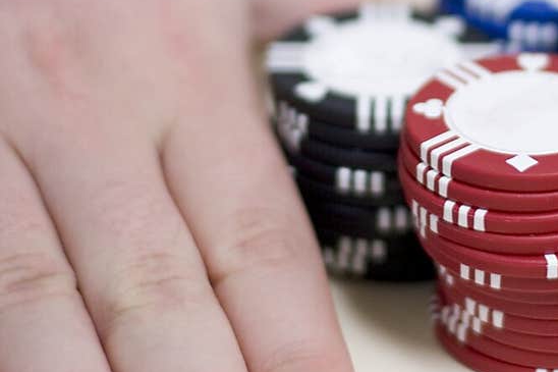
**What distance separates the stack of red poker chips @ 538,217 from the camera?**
348 millimeters

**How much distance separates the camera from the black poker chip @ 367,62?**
399 millimeters

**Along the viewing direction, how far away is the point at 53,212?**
377 millimeters

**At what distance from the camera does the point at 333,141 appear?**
384 millimeters

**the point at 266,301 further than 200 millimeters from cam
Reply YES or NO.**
YES

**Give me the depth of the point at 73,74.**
392 millimeters

